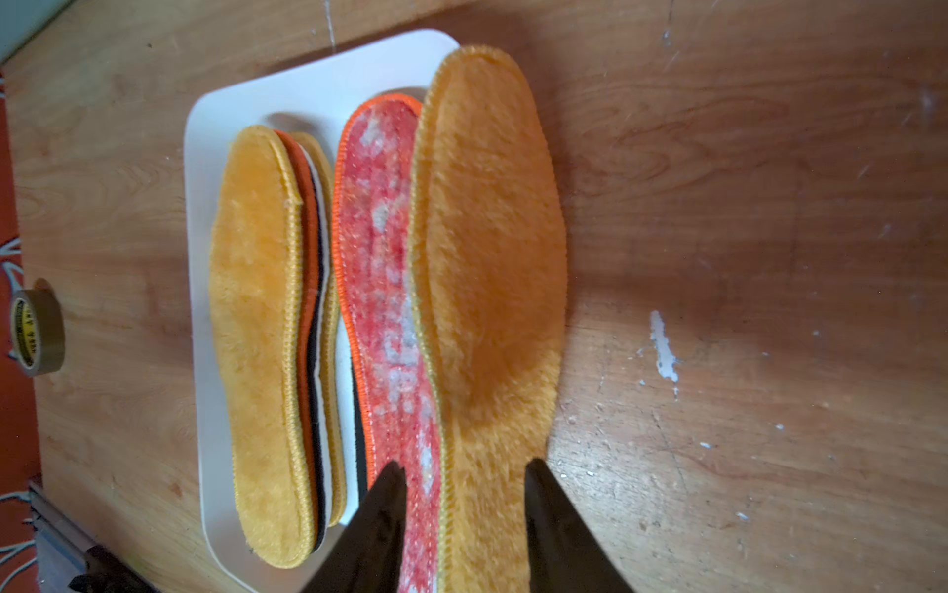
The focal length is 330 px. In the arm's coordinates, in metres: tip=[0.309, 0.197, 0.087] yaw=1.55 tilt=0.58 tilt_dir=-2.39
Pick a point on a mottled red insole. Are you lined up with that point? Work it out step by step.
Mottled red insole: at (373, 167)
Where the gripper would land: (482, 456)
Gap right in the picture ≈ -0.069 m
Gap up in the picture ≈ 0.100 m
Picture right, in the arm's axes = (cos(yaw), sin(yaw)) = (cos(1.55), sin(1.55)) = (0.021, 1.000)
Picture up, in the arm's axes = (-sin(yaw), cos(yaw)) = (-1.000, 0.021)
Move = gap right · picture right + gap up · picture up = -0.069 · (0.021, 1.000) + 0.100 · (-1.000, 0.021) = (-0.101, -0.067) m
New position = tip + move = (0.309, 0.197) + (-0.101, -0.067) = (0.208, 0.130) m
Length of the move = √((-0.101)² + (-0.067)²) = 0.121 m
Lined up (within 0.02 m)? 0.121 ≥ 0.02, so no
